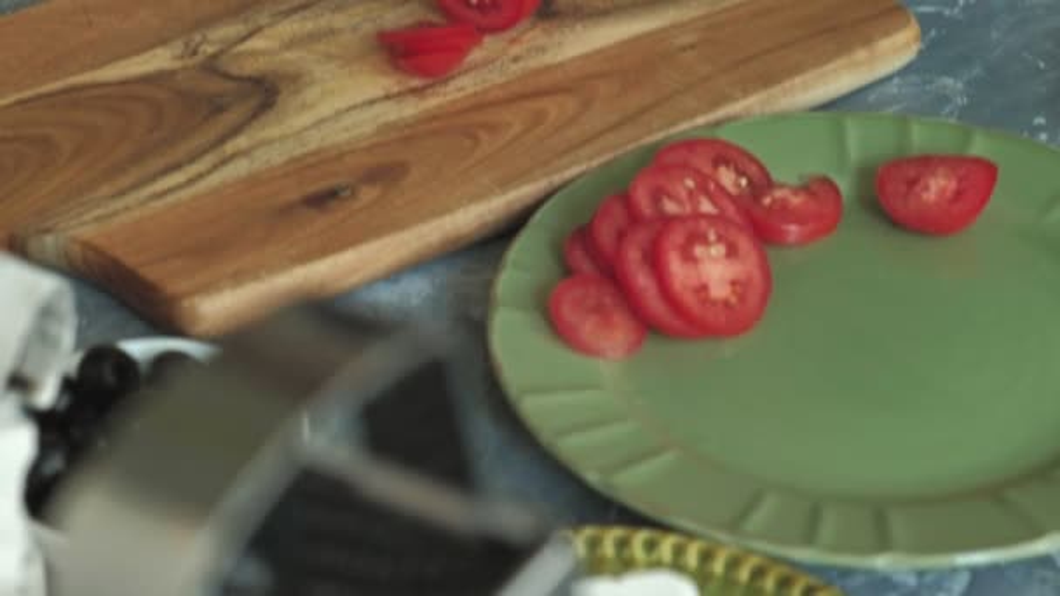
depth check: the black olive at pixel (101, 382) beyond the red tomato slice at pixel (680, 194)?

Nope

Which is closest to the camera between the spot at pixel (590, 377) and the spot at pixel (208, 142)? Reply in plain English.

The spot at pixel (590, 377) is closer.

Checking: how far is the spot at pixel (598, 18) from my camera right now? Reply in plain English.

It's about 44 inches away.

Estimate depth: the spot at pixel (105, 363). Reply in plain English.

It's roughly 31 inches from the lens.

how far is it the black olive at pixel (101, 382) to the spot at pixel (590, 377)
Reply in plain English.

About 8 inches.

